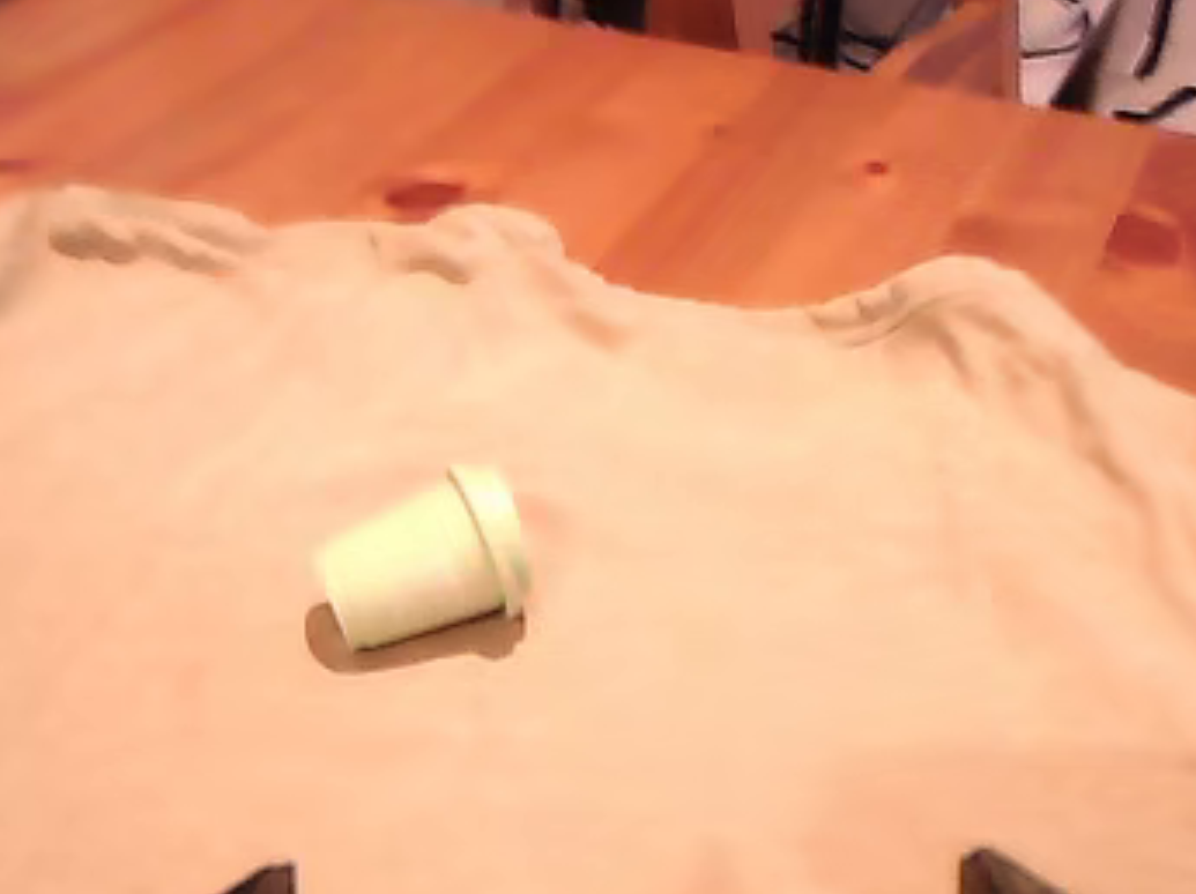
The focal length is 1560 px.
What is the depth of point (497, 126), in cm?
55.1
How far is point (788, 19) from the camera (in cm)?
105.0
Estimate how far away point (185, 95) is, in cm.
57.1
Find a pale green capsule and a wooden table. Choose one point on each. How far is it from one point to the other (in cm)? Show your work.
Pale green capsule: at (424, 559), depth ≈ 33.2 cm
Wooden table: at (896, 133), depth ≈ 54.3 cm
Gap across the image ≈ 20.7 cm
Depth gap = 54.3 - 33.2 = 21.1 cm
Distance = √(gap across the image² + depth gap²) = √(20.7² + 21.1²) = 29.6 cm
